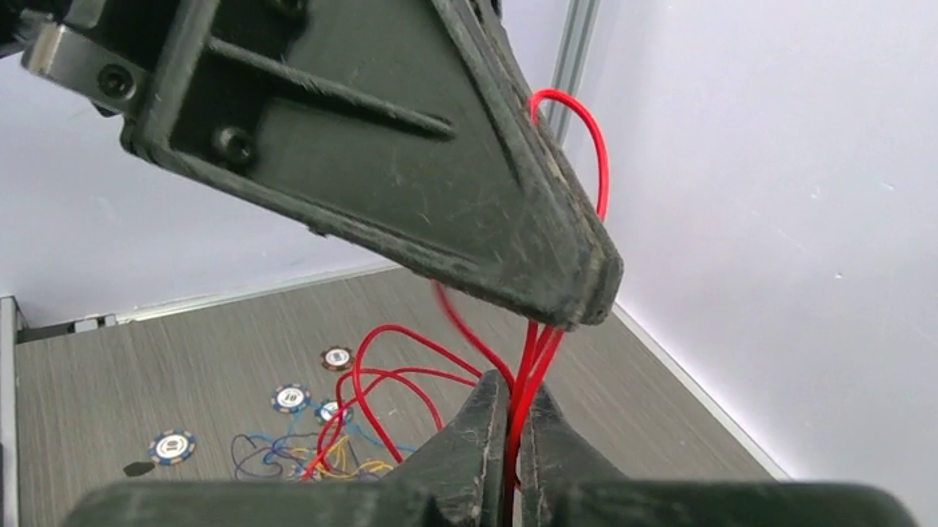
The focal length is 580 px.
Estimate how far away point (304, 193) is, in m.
0.108
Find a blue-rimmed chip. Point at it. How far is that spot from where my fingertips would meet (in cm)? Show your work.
Where the fingertips would meet: pixel (513, 388), depth ~ 14.9 cm
Blue-rimmed chip: pixel (173, 447), depth ~ 56.7 cm
Forward = object depth - fingertip depth = 56.7 - 14.9 = 41.8 cm
Right of the fingertips ~ -34.5 cm
Down from the fingertips ~ 10.6 cm
Straight-line distance = sqrt(forward**2 + right**2 + down**2) = sqrt(41.8**2 + (-34.5)**2 + 10.6**2) = 55.2 cm
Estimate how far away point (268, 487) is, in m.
0.035
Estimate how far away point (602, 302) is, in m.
0.103
